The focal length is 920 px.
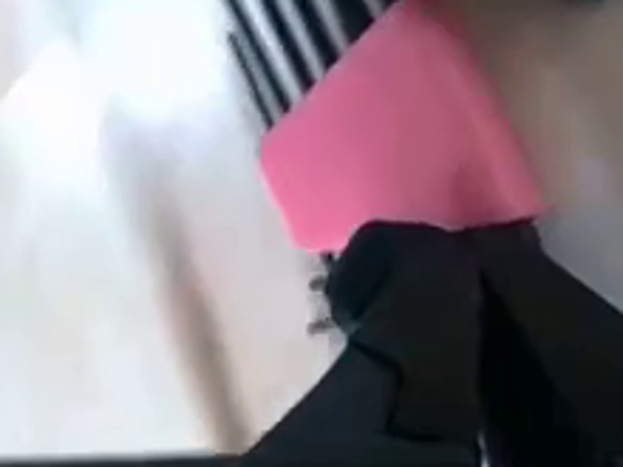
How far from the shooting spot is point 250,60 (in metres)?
0.129

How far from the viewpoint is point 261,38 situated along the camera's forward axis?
0.126 meters

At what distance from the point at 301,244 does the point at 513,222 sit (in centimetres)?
3.4

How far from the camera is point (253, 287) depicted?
0.443ft

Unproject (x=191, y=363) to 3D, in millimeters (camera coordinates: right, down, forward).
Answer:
(-18, 20, 149)

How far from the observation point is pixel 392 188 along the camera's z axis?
111 millimetres

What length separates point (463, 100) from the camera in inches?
4.02

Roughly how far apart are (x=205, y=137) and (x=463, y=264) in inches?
2.35

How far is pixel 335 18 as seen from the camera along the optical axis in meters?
0.114

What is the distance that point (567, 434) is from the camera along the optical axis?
2.74 inches

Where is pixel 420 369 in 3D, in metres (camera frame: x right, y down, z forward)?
(0.009, 0.010, 0.072)

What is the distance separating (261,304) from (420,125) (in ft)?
0.132

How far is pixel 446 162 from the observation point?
0.345 ft

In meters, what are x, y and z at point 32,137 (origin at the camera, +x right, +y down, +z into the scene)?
(-0.052, -0.019, 0.179)

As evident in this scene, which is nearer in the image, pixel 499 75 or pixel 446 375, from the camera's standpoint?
pixel 446 375

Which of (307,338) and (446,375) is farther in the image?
(307,338)

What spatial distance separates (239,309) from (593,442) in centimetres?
8.0

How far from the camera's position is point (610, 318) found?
8.0 centimetres

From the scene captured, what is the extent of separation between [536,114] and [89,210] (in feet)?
0.310
